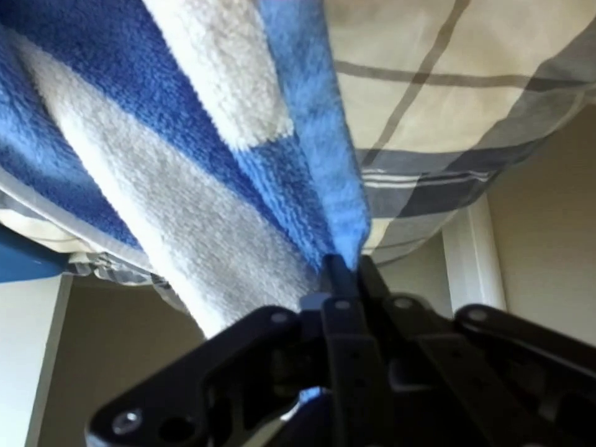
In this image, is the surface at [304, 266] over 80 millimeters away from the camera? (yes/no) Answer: yes
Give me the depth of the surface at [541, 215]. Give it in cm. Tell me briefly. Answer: From where the picture was taken, the surface at [541, 215] is about 104.7 centimeters away.
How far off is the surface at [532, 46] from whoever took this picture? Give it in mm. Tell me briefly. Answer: The surface at [532, 46] appears at a camera distance of 277 millimeters.
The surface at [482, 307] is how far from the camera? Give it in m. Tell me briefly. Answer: Relative to the camera, the surface at [482, 307] sits at a depth of 0.126 meters.
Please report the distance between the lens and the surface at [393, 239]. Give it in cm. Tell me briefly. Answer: Looking through the camera, the surface at [393, 239] is about 59.0 centimeters away.
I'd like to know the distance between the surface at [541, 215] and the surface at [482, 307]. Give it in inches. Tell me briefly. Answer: Measured point to point, the surface at [541, 215] and the surface at [482, 307] are 41.1 inches apart.
